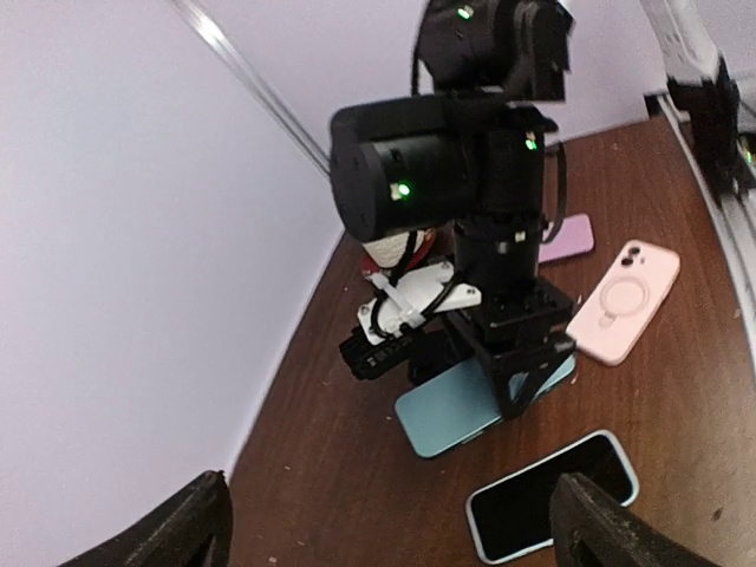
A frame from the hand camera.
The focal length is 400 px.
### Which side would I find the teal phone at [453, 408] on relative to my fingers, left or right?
Right.

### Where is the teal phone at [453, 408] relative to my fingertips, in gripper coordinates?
Right by 1.9 inches, down by 4.8 inches and forward by 7.1 inches.

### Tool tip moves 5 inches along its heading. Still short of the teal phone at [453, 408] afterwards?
Yep.

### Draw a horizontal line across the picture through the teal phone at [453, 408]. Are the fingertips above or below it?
Below.

